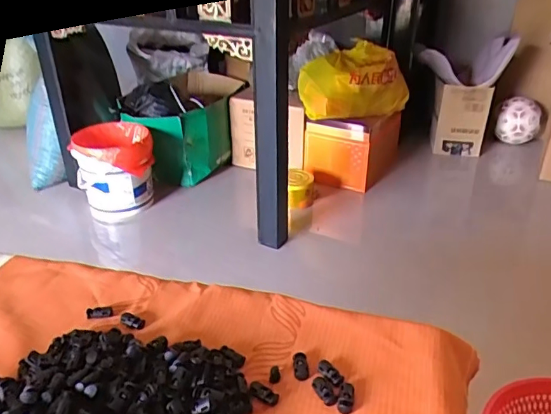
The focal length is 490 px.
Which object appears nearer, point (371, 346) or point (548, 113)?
point (371, 346)

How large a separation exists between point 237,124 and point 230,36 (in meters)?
0.672

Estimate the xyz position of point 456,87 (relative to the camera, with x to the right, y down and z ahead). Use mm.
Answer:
(794, -523, 2168)

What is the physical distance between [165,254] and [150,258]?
0.183ft

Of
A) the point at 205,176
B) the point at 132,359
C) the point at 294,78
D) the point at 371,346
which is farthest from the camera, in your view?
the point at 205,176

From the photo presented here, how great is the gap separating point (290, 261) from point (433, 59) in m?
1.008

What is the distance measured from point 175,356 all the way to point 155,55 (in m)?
1.689

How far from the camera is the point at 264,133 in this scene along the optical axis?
1355 millimetres

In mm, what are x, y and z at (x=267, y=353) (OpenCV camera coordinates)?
(-8, 146, 492)

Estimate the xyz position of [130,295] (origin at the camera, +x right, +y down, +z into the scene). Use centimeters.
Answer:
(-16.8, 10.3, 57.2)

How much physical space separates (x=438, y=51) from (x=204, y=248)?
1.223m

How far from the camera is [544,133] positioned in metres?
2.392

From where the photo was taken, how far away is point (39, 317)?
0.543 meters

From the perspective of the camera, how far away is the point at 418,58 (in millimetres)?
2064

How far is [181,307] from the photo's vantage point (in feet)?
1.806

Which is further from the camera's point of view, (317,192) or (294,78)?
(317,192)

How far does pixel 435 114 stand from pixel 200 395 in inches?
78.48

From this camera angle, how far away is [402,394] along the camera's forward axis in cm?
44.3

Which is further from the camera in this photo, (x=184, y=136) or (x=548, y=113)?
(x=548, y=113)

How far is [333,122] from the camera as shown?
177.0cm

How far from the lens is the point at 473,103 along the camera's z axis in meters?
2.216

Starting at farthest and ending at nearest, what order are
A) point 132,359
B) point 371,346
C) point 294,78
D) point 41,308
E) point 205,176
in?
point 205,176
point 294,78
point 41,308
point 371,346
point 132,359

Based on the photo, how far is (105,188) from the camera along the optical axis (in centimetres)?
163.5
